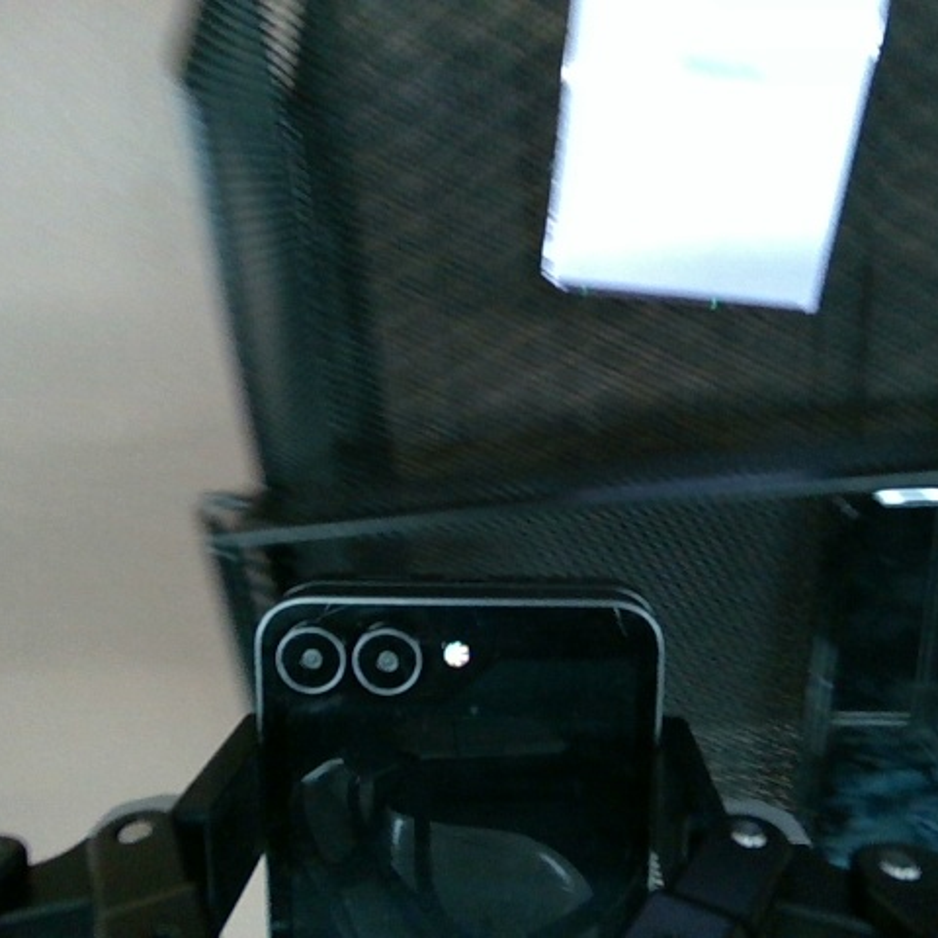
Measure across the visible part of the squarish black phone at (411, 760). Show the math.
True size: about 7.0 cm
Edges: (262, 760), (653, 760)
Size in pixels = 653 - 262 = 391 px
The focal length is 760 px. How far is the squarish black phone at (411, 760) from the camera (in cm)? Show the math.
Depth = focal length * true size / size in pixels = 760 * 7.0 / 391 = 13.6 cm
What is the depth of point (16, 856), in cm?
10.6
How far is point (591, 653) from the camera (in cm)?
13.2
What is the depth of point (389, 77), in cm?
25.4
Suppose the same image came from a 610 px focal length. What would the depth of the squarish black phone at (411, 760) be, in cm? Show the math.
Depth = focal length * true size / size in pixels = 610 * 7.0 / 391 = 10.9 cm
